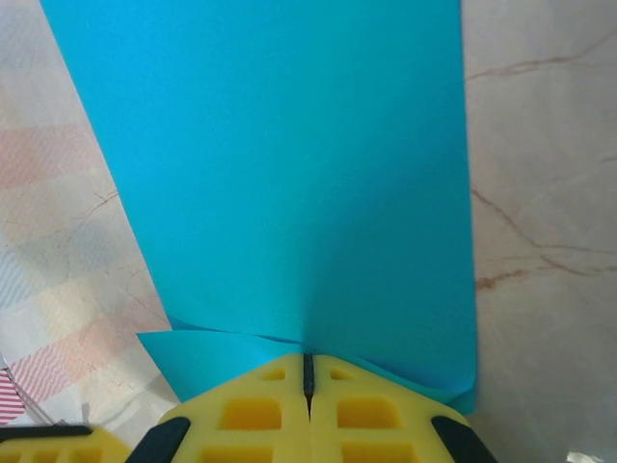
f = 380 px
distance from camera to point [60, 92] ... 13 centimetres
farther from viewpoint point [205, 160] vs point [454, 291] ... point [205, 160]
the paper at [280, 163] to point [454, 291] straight line ... 4 centimetres
the paper at [280, 163] depth from viewpoint ... 8 centimetres
point [395, 177] camera distance ... 6 centimetres
